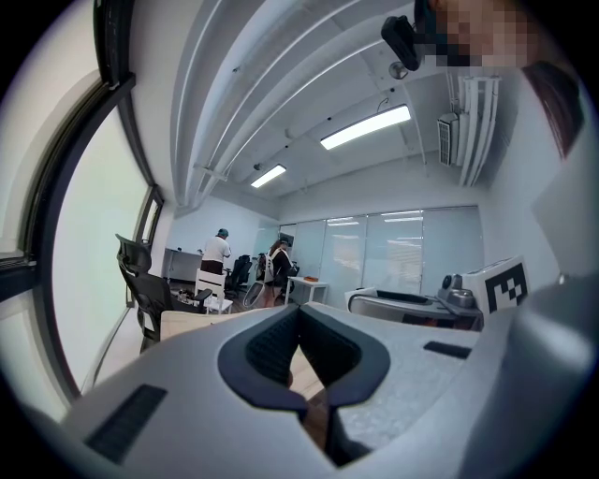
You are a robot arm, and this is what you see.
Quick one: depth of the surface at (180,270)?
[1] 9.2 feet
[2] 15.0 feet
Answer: 1
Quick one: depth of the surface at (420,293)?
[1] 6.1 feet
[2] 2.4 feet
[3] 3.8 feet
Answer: 1
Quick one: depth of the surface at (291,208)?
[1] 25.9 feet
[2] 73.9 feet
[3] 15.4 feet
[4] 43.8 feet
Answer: 3
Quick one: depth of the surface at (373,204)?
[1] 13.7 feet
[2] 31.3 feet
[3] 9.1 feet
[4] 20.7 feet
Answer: 3
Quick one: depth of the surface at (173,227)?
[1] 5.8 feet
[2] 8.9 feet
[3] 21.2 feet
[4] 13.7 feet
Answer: 2
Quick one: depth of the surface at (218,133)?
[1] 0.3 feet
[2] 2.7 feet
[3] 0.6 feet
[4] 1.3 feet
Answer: 2
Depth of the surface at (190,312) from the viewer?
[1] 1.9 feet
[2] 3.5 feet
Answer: 2
